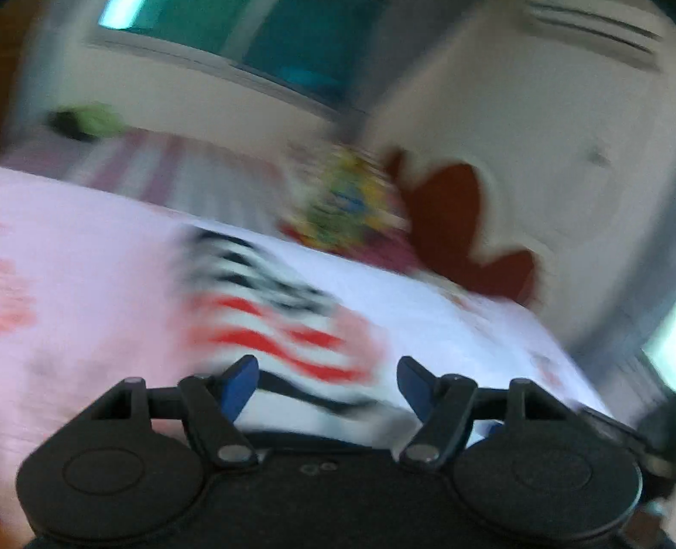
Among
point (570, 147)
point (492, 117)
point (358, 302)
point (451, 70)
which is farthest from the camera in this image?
point (451, 70)

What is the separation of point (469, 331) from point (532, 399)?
54.1 centimetres

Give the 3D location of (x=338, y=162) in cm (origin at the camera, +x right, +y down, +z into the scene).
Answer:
(0.3, -51.0, 139.2)

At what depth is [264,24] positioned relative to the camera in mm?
1312

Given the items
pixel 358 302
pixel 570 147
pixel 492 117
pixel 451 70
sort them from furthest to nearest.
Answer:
pixel 451 70
pixel 492 117
pixel 570 147
pixel 358 302

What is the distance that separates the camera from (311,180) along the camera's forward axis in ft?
4.616

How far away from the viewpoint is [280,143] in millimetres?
1743

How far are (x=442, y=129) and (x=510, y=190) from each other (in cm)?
65.1

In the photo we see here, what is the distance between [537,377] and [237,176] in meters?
1.373

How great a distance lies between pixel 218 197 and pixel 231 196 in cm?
6.8

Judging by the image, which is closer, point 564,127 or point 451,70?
point 564,127

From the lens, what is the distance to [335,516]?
1.72 inches

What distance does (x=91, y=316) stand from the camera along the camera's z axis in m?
0.203

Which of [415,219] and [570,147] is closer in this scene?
[570,147]

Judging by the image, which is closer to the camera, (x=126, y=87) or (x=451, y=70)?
(x=126, y=87)

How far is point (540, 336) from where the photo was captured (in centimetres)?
73.3

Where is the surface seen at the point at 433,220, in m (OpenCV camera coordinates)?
(0.487, -0.278, 1.562)

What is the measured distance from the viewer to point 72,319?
0.188 meters

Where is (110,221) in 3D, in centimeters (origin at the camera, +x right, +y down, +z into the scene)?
(-27.2, -6.7, 30.6)

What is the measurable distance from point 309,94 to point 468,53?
1.111m

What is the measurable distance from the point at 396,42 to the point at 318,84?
55.0cm

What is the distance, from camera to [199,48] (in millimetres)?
1265

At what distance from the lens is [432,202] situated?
158.8 cm
